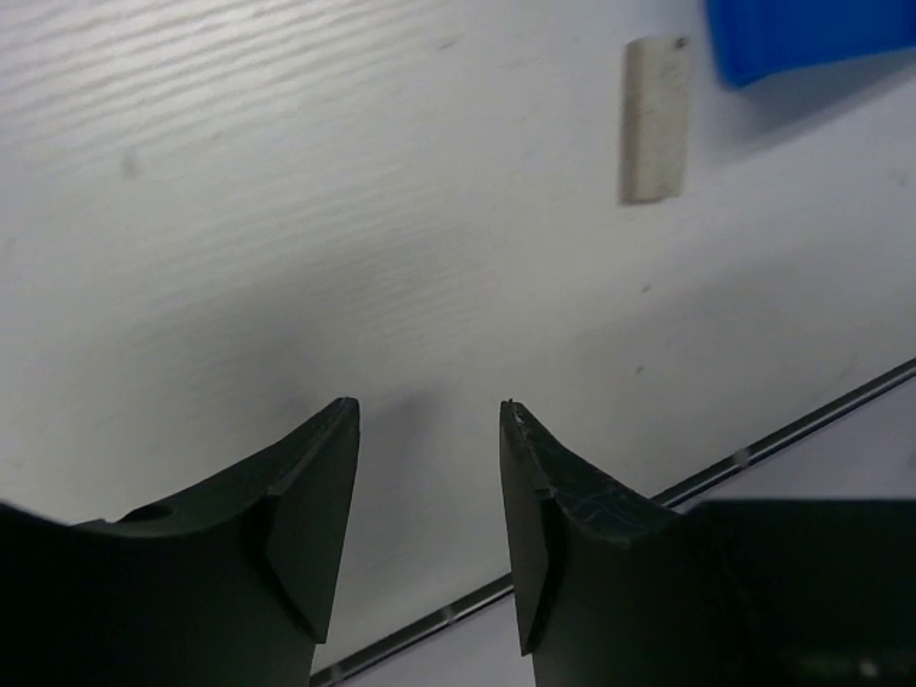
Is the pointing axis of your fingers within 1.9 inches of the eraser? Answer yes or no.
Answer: no
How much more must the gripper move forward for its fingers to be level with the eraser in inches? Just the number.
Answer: 4.3
